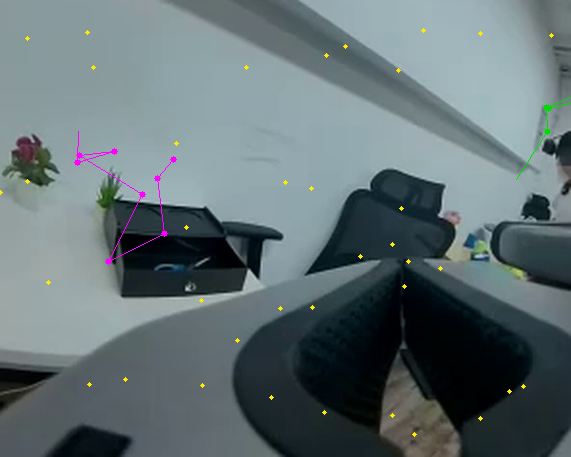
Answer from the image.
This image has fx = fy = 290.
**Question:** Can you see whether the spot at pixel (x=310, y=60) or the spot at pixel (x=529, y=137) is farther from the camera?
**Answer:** The spot at pixel (x=529, y=137)

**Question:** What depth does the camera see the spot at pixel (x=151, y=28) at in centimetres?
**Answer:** 69.6 cm

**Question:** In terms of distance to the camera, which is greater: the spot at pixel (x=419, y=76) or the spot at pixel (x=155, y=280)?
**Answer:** The spot at pixel (x=419, y=76)

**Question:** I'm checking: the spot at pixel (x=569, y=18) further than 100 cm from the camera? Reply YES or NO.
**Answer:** YES

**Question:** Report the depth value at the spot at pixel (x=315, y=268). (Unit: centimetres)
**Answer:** 130.5 cm

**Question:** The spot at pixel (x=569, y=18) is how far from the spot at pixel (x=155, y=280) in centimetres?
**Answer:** 380.7 cm

